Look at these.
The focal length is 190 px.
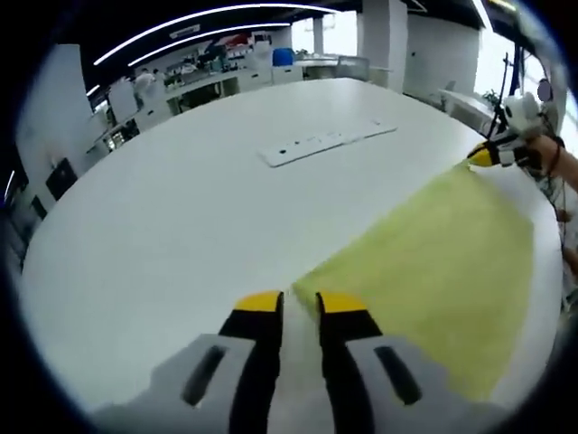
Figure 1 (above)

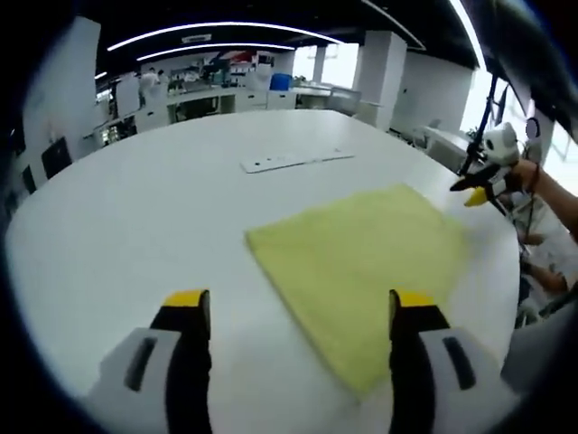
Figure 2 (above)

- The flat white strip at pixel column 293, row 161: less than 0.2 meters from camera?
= Nope.
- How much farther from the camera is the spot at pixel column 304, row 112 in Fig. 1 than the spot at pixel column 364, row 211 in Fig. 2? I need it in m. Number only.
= 0.12
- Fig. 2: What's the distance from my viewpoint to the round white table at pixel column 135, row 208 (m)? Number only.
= 0.25
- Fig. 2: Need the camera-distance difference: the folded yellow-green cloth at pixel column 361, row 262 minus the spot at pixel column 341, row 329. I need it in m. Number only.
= 0.07
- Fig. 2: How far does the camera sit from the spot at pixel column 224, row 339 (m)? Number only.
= 0.14
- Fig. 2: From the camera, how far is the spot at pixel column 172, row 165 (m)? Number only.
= 0.37
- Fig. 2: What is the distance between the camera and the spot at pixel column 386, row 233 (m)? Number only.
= 0.27
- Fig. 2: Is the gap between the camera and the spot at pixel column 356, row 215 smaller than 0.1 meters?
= Nope.
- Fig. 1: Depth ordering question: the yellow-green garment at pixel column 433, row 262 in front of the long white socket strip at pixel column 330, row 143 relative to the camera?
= Yep.
